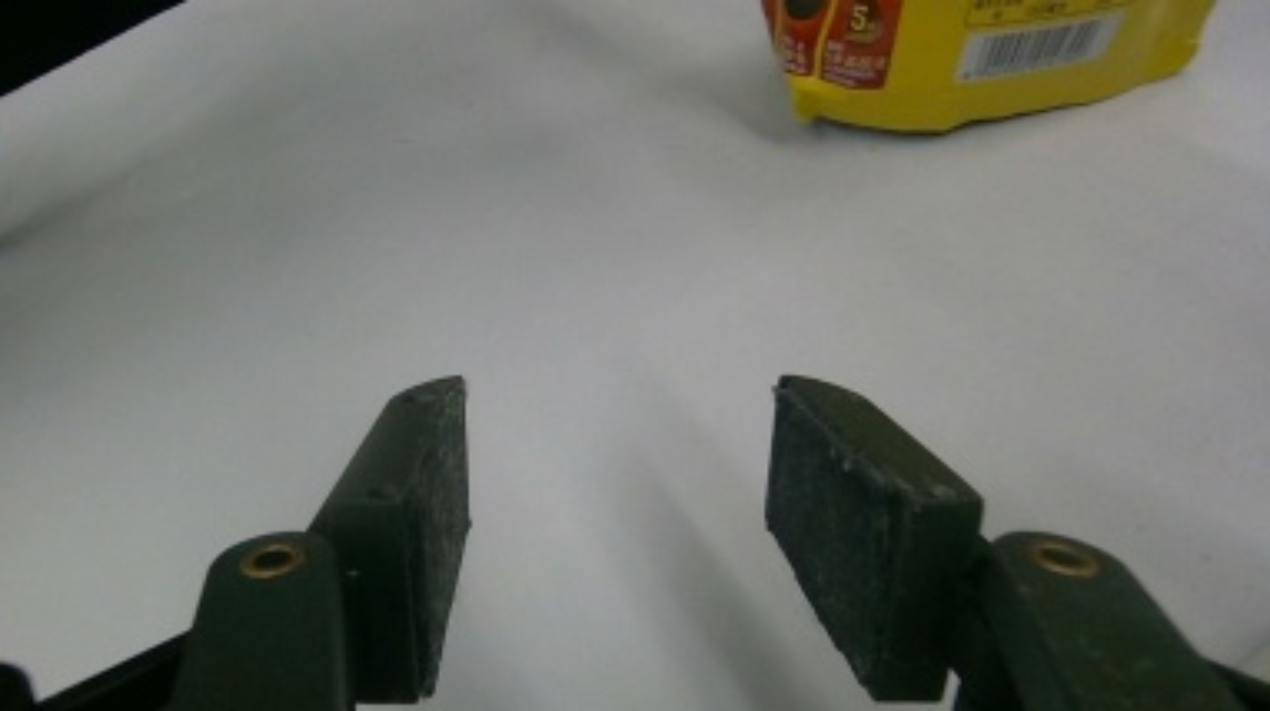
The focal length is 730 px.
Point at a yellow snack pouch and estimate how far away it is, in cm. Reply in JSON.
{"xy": [899, 64], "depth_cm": 17.8}
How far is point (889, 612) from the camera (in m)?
0.07
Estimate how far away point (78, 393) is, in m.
0.22
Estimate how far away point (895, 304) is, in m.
0.17
